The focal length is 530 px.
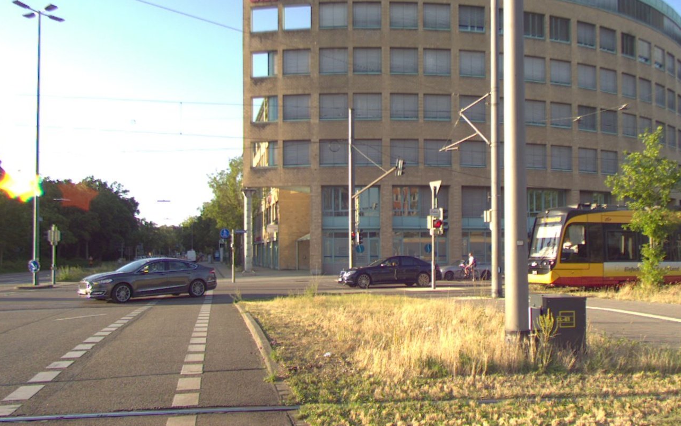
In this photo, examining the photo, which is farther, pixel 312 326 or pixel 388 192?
pixel 388 192

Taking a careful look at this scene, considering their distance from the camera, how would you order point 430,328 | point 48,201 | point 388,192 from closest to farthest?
point 430,328 < point 388,192 < point 48,201

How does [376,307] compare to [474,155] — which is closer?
[376,307]

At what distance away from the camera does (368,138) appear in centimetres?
4130

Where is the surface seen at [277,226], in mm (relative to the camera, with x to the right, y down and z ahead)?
(-6394, 1344, 53534)

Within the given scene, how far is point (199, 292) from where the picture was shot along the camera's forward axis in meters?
19.4

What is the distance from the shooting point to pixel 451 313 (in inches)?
441

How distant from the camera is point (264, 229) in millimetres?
62804

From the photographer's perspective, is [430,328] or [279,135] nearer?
[430,328]

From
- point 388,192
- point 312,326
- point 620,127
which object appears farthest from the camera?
point 620,127

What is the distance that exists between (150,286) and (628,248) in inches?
813

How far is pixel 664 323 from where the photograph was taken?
1029 cm

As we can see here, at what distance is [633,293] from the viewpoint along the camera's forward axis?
18.5 metres

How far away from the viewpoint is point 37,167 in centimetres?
2863

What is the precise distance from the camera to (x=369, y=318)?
1119cm

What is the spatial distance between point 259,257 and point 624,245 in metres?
54.7

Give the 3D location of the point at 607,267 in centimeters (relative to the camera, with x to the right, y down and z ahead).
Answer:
(1059, 208, 2079)

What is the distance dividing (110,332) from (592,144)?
146 feet

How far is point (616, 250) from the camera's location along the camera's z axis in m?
21.5

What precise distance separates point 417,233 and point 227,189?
2065 centimetres

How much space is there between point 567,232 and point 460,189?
2088cm

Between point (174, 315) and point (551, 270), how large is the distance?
47.6ft

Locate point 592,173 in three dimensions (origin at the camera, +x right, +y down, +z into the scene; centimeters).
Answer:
(2145, -323, 4509)
